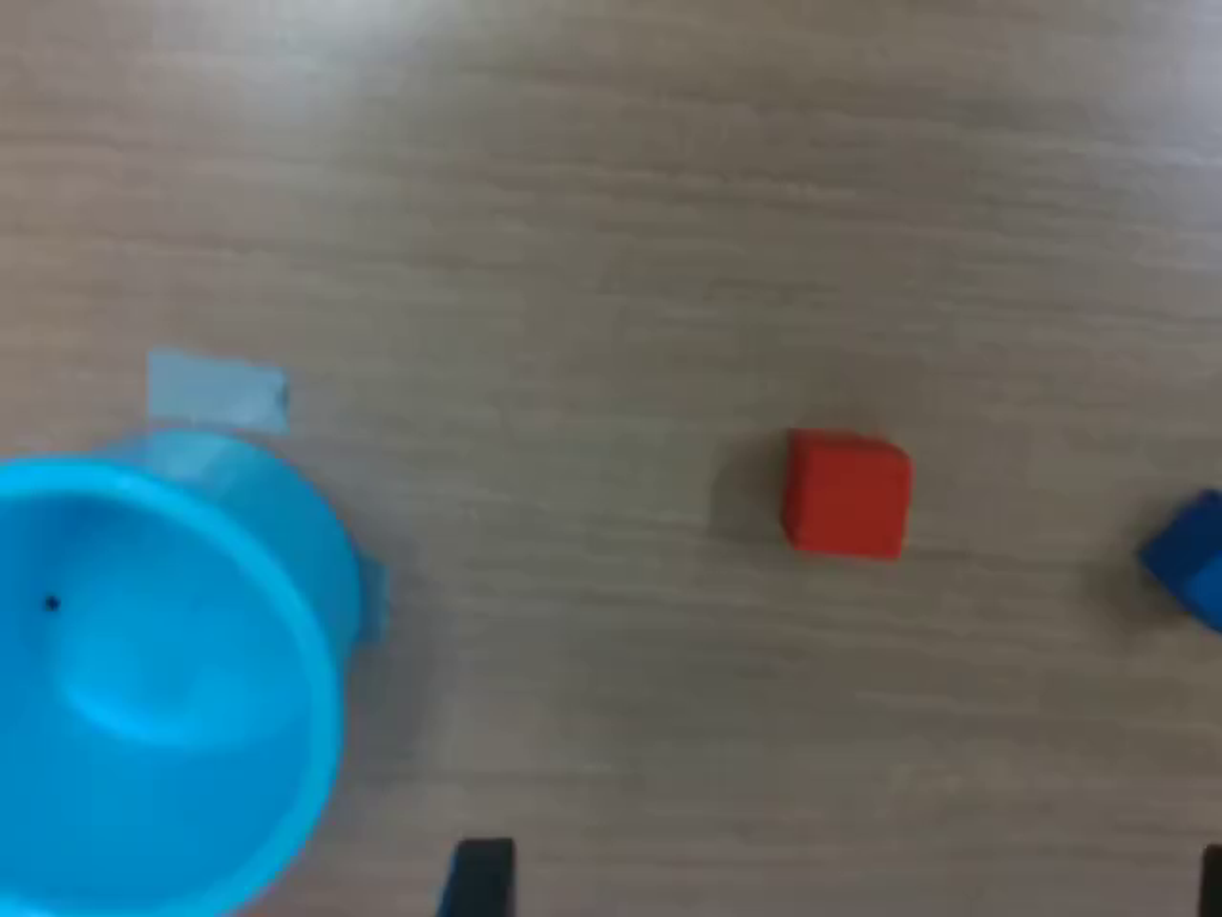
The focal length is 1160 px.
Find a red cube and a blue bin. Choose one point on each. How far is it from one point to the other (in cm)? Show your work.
Red cube: pixel (850, 482), depth ≈ 27.5 cm
Blue bin: pixel (180, 619), depth ≈ 29.9 cm
Difference across the image ≈ 17.0 cm
Depth difference = 29.9 − 27.5 = 2.4 cm
Total distance = √(difference across the image² + depth difference²) = √(17.0² + 2.4²) = 17.2 cm
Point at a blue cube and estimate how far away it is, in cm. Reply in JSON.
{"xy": [1180, 554], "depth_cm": 29.5}
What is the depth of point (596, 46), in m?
0.277
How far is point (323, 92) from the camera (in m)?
0.278
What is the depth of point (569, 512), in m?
0.302
